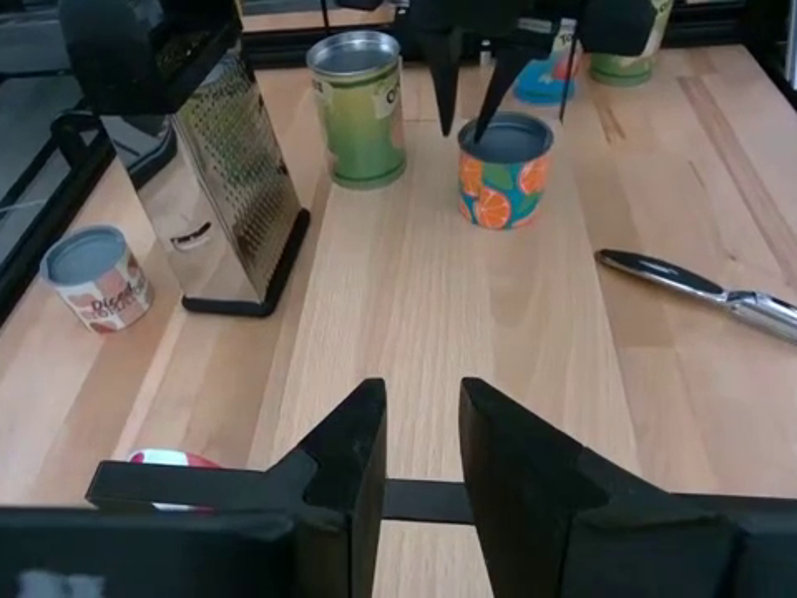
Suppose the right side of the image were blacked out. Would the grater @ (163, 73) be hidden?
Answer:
No
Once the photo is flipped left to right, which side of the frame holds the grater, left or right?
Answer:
Right
